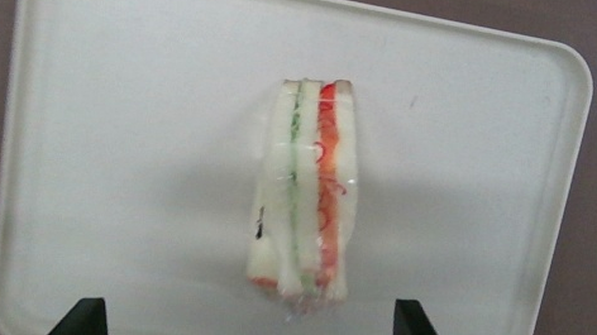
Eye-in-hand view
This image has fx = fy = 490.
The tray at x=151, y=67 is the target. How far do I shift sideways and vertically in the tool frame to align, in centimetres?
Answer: left: 7.7, up: 7.8
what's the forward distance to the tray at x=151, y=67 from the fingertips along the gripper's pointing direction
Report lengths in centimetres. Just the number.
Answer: 17.0
